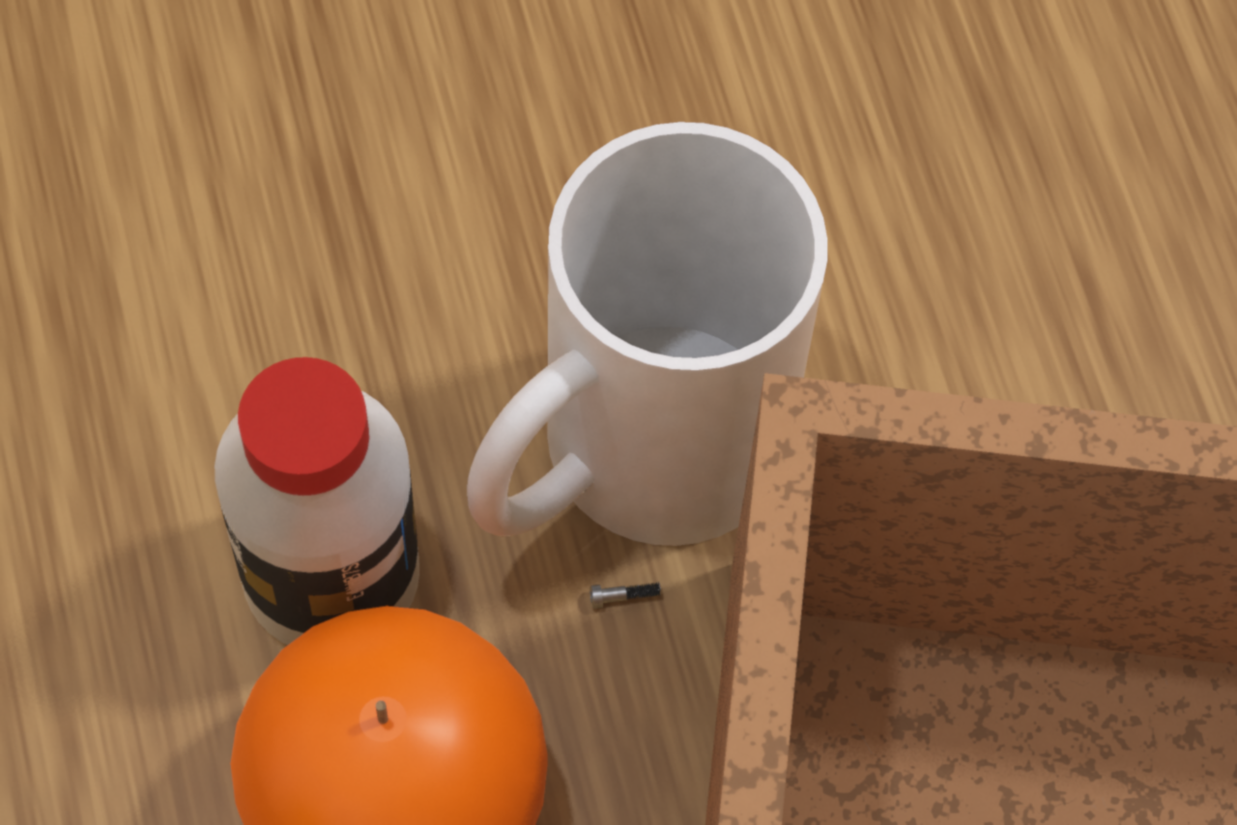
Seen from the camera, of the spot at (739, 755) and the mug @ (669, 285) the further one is the mug @ (669, 285).
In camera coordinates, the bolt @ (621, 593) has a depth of seven hundred fifty-two millimetres.
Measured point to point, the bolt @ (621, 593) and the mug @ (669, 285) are eighty-three millimetres apart.
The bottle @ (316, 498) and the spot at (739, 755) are one hundred twenty-six millimetres apart.
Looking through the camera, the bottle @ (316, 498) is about six hundred seventy-four millimetres away.
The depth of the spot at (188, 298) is seven hundred ninety millimetres.
